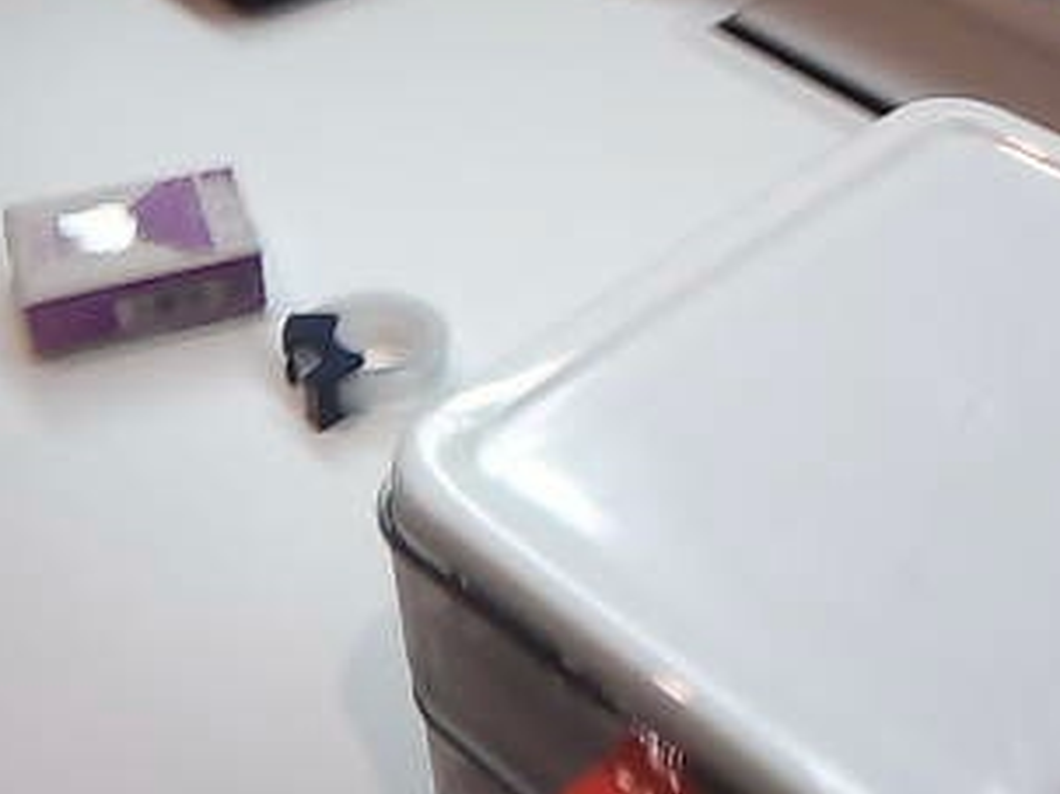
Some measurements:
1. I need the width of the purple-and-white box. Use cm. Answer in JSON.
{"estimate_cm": 7.8}
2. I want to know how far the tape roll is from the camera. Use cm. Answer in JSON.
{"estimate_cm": 54.8}
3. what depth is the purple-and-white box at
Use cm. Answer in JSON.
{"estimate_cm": 54.1}
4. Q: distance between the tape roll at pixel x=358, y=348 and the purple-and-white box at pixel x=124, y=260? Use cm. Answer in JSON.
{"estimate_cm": 8.4}
